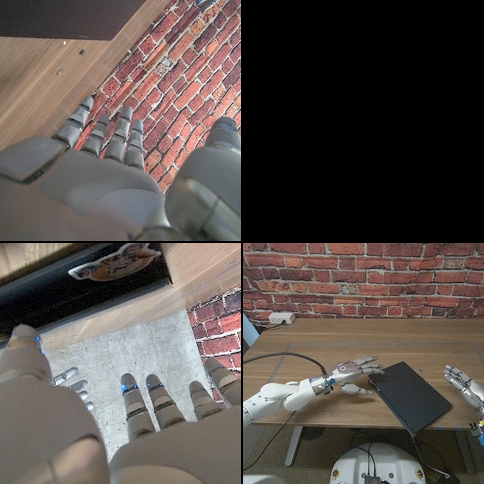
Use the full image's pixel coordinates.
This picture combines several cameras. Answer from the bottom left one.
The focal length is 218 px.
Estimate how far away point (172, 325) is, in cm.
106.2
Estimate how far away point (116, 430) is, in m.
0.97
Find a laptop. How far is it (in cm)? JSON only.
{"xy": [35, 295], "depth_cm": 20.6}
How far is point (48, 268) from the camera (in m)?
0.17
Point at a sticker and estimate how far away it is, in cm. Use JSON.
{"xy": [116, 260], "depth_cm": 18.4}
